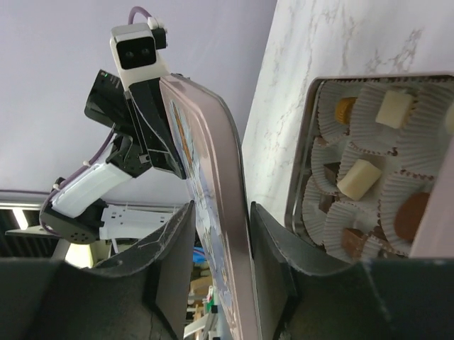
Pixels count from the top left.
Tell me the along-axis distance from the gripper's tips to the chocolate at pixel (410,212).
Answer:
0.9 inches
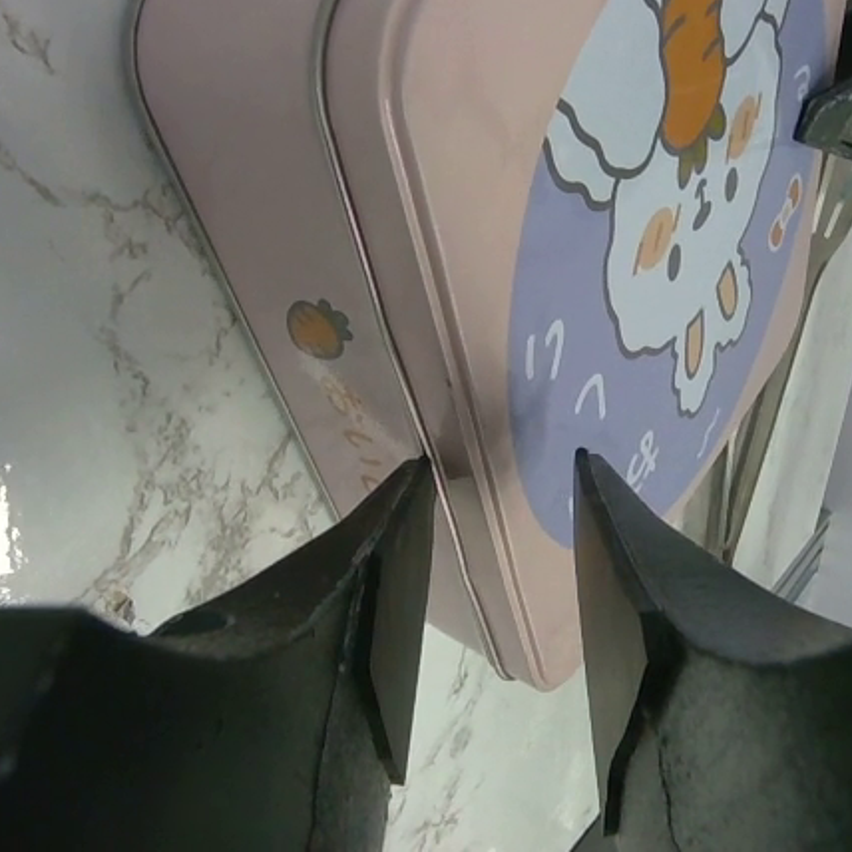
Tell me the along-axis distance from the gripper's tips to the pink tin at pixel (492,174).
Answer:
0.8 inches
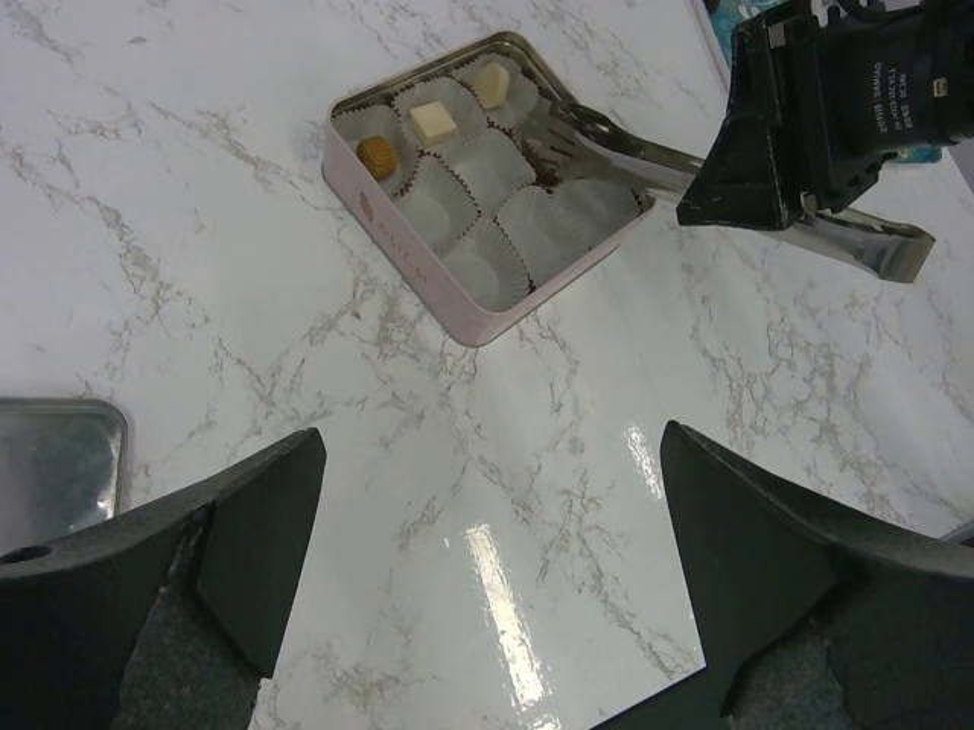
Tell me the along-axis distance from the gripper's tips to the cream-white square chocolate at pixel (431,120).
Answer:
13.5 inches
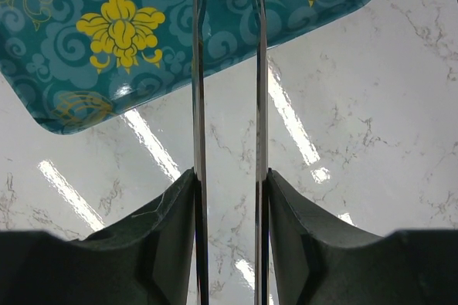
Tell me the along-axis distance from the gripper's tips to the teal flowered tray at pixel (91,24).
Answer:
4.6 inches
